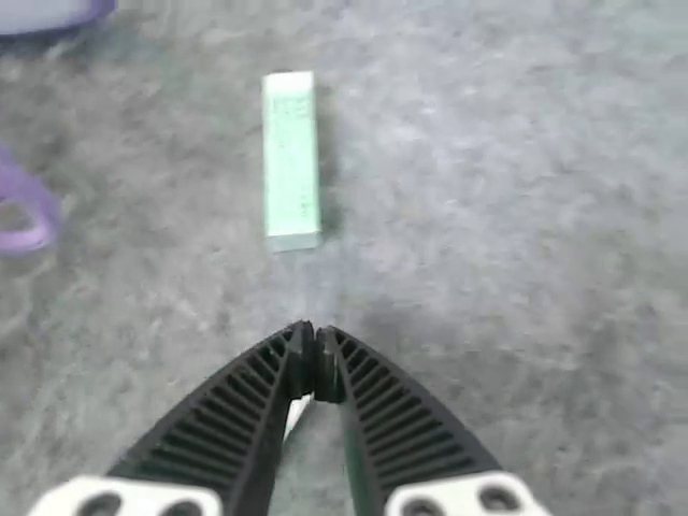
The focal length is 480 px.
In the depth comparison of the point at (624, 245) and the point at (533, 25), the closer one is the point at (624, 245).
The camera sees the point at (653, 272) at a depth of 15.9 centimeters.
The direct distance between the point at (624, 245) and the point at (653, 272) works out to 1.2 centimeters.
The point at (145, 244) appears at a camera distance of 16.7 centimeters.
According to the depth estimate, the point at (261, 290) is 16.0 centimeters from the camera.
